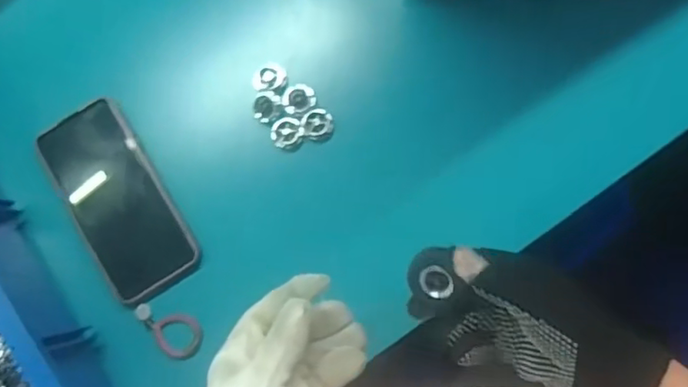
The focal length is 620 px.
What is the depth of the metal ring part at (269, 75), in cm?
53.4
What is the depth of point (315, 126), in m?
0.517
